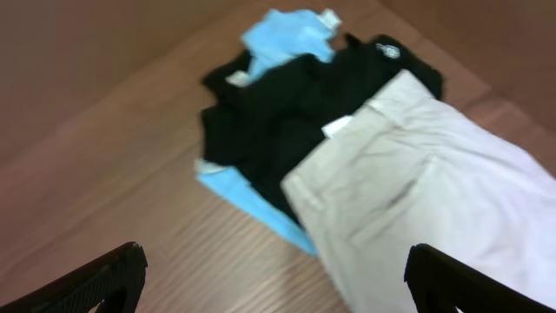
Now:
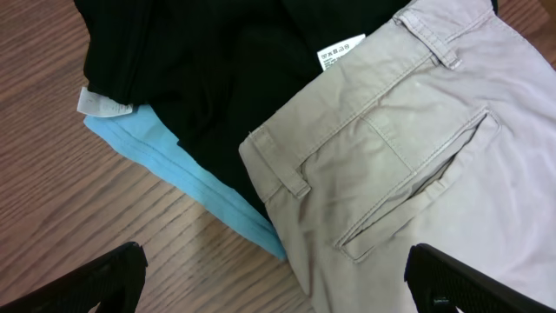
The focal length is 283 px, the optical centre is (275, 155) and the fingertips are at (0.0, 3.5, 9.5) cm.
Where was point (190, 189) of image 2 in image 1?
[256, 213]
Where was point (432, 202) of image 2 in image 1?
[403, 210]
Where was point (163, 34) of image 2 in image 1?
[241, 128]
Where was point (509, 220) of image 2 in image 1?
[464, 221]
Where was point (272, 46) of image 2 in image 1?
[295, 127]
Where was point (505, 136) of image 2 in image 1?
[447, 167]
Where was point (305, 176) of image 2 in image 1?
[321, 198]
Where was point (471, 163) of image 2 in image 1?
[426, 185]
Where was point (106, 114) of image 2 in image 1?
[211, 171]
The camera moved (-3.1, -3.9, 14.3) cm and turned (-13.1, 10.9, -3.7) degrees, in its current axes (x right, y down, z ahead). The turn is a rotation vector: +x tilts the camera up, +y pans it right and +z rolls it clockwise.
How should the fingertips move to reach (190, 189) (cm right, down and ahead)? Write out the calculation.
Match in image 1: (256, 213)
Lens distortion: small
Without the rotation = (256, 213) rotated by (13.1, -10.9, 3.7) degrees = (200, 145)
Shift in y = 145 − 189 = -44 px
Pixels from centre = 145 − 155 = -10 px
Depth = (focal length × move down − pixels from centre × move ahead) / shift = (283 × (-3.9) − (-10) × 14.3) / (-44) = (-1103.7 − (-143)) / (-44) = -960.7 / (-44) = 21.8 cm
Right of the camera = (x − centre x) × depth / focal length = (190 − 275) × 21.8 / 283 = -6.5 cm
Down from the camera = (y − centre y) × depth / focal length = (189 − 155) × 21.8 / 283 = 2.6 cm
Offset = (right, down, depth) − fingertips = (-6.5, 2.6, 21.8) − (0.0, 3.5, 9.5) = (-6.5, -0.9, 12.3) cm
Would the fingertips close on that exact spot? no
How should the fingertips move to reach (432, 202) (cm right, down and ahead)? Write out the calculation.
Match in image 1: (403, 210)
Lens distortion: small
Without the rotation = (403, 210) rotated by (13.1, -10.9, 3.7) degrees = (339, 149)
Shift in x = 339 − 432 = -93 px
Pixels from centre = 339 − 275 = 64 px
Depth = (focal length × move right − pixels from centre × move ahead) / shift = (283 × (-3.1) − 64 × 14.3) / (-93) = (-877.3 − 915.2) / (-93) = -1792.5 / (-93) = 19.3 cm
Right of the camera = (x − centre x) × depth / focal length = (432 − 275) × 19.3 / 283 = 10.7 cm
Down from the camera = (y − centre y) × depth / focal length = (202 − 155) × 19.3 / 283 = 3.2 cm
Offset = (right, down, depth) − fingertips = (10.7, 3.2, 19.3) − (0.0, 3.5, 9.5) = (10.7, -0.3, 9.8) cm
Would the fingertips close on that exact spot? no
